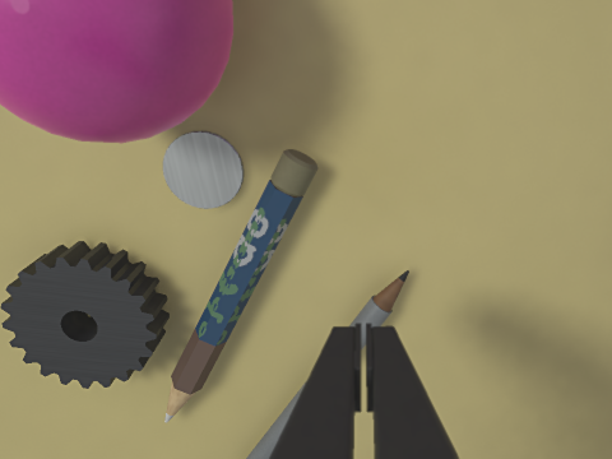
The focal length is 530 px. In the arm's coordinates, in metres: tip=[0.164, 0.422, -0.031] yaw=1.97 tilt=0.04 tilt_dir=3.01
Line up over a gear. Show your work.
Gear: pixel (77, 333)
Where the gripper would land: (360, 251)
Gap right in the image ≈ -0.089 m
Gap up in the image ≈ -0.022 m
Image right, in the arm's axes = (cos(yaw), sin(yaw)) = (cos(1.97), sin(1.97)) = (-0.389, 0.921)
Image up, in the arm's axes = (-sin(yaw), cos(yaw)) = (-0.921, -0.389)
Move = gap right × image right + gap up × image up = -0.089 × (-0.389, 0.921) + (-0.022) × (-0.921, -0.389) = (0.055, -0.073) m
Target = tip + move = (0.164, 0.422) + (0.055, -0.073) = (0.219, 0.349) m
Distance to move = √(0.055² + (-0.073)²) = 0.091 m
Lined up before the move (within 0.02 m)? 0.091 ≥ 0.02, so no
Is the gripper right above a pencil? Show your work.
Pencil: pixel (241, 274)
Where the gripper would land: (360, 251)
Gap right in the image ≈ -0.036 m
Gap up in the image ≈ -0.003 m
Image right, in the arm's axes = (cos(yaw), sin(yaw)) = (cos(1.97), sin(1.97)) = (-0.389, 0.921)
Image up, in the arm's axes = (-sin(yaw), cos(yaw)) = (-0.921, -0.389)
Move = gap right × image right + gap up × image up = -0.036 × (-0.389, 0.921) + (-0.003) × (-0.921, -0.389) = (0.017, -0.032) m
Target = tip + move = (0.164, 0.422) + (0.017, -0.032) = (0.181, 0.390) m
Distance to move = √(0.017² + (-0.032)²) = 0.036 m
Lined up (within 0.02 m)? 0.036 ≥ 0.02, so no
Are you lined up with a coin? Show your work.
Coin: pixel (203, 170)
Where the gripper would land: (360, 251)
Gap right in the image ≈ -0.046 m
Gap up in the image ≈ 0.027 m
Image right, in the arm's axes = (cos(yaw), sin(yaw)) = (cos(1.97), sin(1.97)) = (-0.389, 0.921)
Image up, in the arm's axes = (-sin(yaw), cos(yaw)) = (-0.921, -0.389)
Move = gap right × image right + gap up × image up = -0.046 × (-0.389, 0.921) + 0.027 × (-0.921, -0.389) = (-0.007, -0.053) m
Target = tip + move = (0.164, 0.422) + (-0.007, -0.053) = (0.157, 0.369) m
Distance to move = √((-0.007)² + (-0.053)²) = 0.053 m
Lined up (within 0.02 m)? 0.053 ≥ 0.02, so no
